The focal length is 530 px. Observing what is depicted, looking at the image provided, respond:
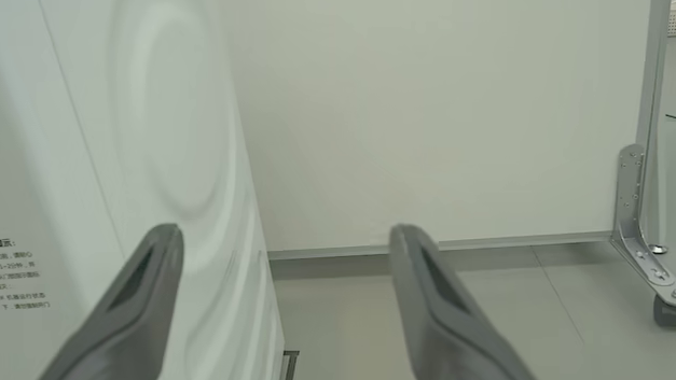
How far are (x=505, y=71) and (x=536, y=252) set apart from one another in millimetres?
392

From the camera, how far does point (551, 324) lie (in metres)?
0.883

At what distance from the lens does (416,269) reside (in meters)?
0.098

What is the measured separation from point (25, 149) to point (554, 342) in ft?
2.652

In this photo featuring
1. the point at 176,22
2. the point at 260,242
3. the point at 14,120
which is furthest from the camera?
the point at 260,242

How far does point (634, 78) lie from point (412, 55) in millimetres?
338

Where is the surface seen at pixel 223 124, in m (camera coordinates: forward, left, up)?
(0.624, 0.134, 0.078)

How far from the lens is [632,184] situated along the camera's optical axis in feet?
3.093

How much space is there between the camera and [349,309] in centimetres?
96.3

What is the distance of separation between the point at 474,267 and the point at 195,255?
716 millimetres

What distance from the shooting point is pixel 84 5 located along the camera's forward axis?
0.312 m

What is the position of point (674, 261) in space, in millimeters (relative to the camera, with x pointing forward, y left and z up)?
(1017, -604, -131)

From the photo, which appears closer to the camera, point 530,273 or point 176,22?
point 176,22

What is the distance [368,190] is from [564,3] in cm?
40.3

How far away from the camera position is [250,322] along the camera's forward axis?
648mm

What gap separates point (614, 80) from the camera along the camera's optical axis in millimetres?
881

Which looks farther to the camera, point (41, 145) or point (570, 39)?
point (570, 39)

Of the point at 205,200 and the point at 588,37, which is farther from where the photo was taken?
the point at 588,37

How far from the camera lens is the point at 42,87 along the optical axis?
0.848ft

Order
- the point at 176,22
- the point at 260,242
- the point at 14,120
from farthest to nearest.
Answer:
the point at 260,242
the point at 176,22
the point at 14,120

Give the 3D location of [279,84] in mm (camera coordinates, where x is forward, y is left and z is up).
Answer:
(891, 96, 175)

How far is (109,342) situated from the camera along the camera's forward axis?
0.074 meters

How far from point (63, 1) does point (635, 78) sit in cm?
84.8
